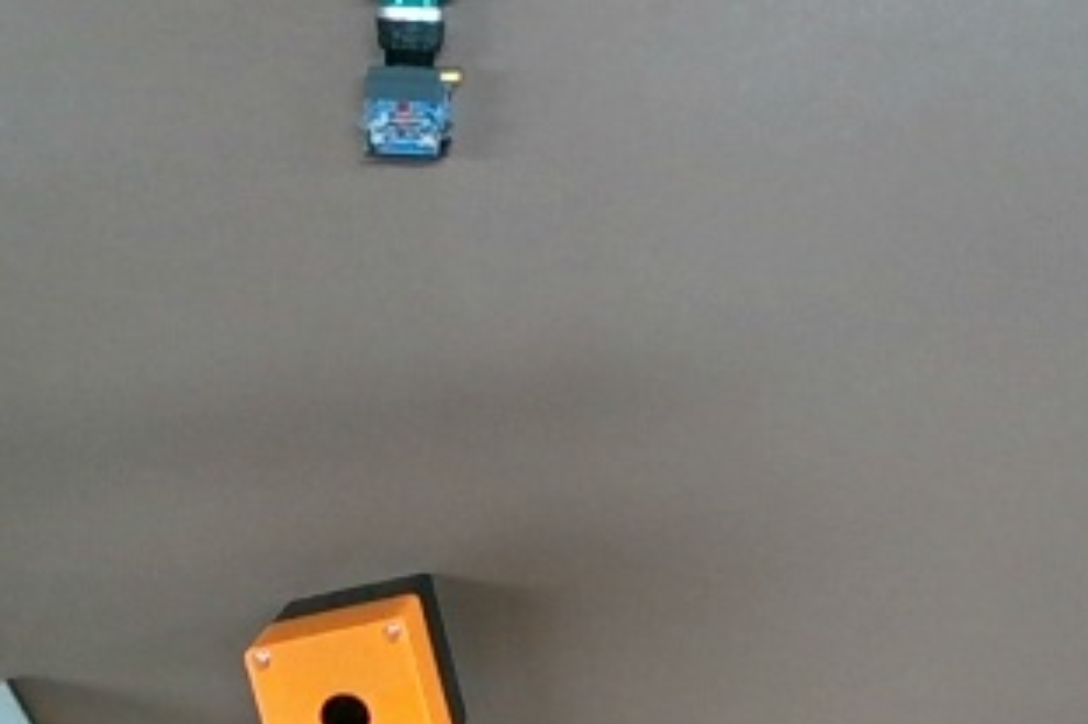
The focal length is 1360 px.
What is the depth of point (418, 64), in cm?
60.2
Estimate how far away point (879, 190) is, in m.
0.625
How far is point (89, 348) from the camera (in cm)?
63.6
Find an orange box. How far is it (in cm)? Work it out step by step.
Pixel: (351, 669)
Edge pixels: (261, 718), (452, 674)
Apparent size = √((452 − 261)² + (718 − 674)²) = 196 px
Real size ≈ 8.4 cm
Depth = focal length × real size / apparent size = 1360 × 8.4 / 196 = 58.3 cm
